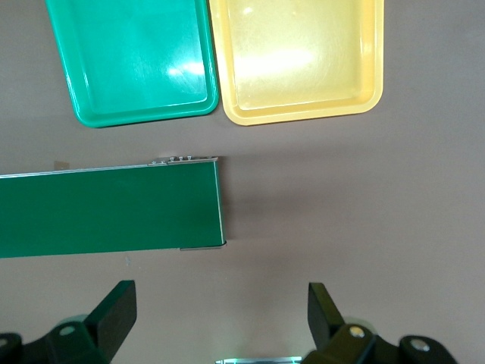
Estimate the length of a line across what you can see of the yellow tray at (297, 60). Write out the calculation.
True size ~ 26.9 cm
Opposite edges: (217, 62), (382, 62)
Size in the image = 382 - 217 = 165 px
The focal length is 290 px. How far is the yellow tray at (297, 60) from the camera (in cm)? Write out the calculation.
Distance from the camera = focal length * true size / size in the image = 290 * 26.9 / 165 = 47.3 cm
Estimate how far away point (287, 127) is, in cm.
52.8
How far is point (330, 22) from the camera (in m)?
0.478
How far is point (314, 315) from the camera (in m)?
0.133
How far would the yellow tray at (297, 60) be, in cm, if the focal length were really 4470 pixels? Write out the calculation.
Distance from the camera = focal length * true size / size in the image = 4470 * 26.9 / 165 = 728.7 cm
